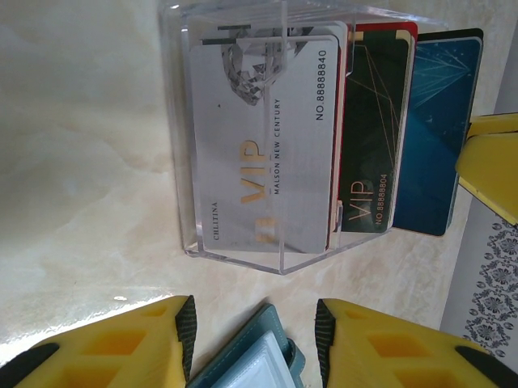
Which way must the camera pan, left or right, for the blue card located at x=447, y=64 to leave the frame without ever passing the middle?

Left.

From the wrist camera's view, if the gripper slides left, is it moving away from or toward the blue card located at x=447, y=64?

Away from.

